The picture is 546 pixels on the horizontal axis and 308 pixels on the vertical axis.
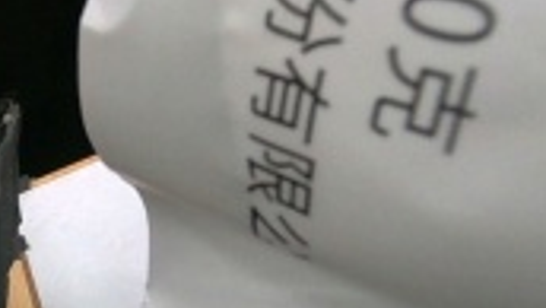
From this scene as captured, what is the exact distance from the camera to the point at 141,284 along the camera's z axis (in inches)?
11.45

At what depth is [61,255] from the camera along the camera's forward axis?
0.320m

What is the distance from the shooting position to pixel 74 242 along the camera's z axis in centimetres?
32.6

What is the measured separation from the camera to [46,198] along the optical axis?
366 millimetres

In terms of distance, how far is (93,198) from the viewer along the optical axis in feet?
1.158

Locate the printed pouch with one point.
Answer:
[477, 49]

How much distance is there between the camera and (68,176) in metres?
0.379
